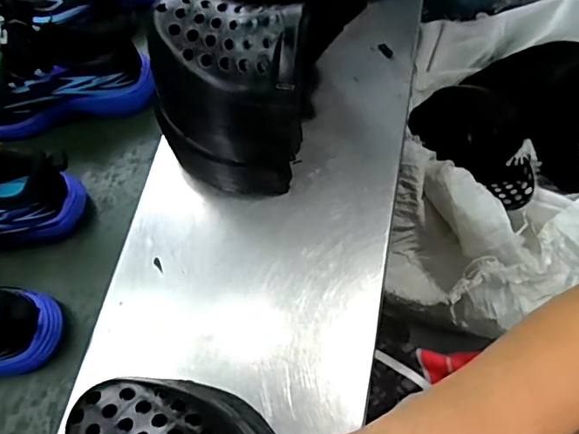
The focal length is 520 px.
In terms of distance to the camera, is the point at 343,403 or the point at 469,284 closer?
the point at 343,403

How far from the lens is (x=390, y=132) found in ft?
1.708

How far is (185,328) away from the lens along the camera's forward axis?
44.2 cm

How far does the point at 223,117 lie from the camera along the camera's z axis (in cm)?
41.7

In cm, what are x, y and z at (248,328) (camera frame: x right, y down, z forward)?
(-3.5, 9.5, 44.2)

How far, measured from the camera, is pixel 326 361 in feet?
1.402

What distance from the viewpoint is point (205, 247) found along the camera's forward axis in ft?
1.553

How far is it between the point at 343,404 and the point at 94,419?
190 mm

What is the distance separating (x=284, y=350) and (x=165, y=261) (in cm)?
13.5

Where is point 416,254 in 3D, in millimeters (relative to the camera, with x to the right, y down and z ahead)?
(187, 55, 758)

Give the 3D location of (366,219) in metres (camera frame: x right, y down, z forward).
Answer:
(0.072, 0.002, 0.481)

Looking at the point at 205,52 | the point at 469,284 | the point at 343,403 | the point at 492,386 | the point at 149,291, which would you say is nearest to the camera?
the point at 492,386

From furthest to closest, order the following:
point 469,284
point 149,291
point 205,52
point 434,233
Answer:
point 434,233, point 469,284, point 149,291, point 205,52

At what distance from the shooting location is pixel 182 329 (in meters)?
0.442

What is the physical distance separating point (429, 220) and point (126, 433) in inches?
20.18

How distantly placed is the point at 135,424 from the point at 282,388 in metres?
0.137

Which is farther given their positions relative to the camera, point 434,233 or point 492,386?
point 434,233

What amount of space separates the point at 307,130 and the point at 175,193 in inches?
5.75

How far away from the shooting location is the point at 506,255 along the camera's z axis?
62.7 centimetres

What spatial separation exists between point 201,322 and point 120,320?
2.72 inches

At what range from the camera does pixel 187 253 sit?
0.471m

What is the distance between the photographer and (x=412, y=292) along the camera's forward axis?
0.778 m

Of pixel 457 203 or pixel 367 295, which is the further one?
pixel 457 203
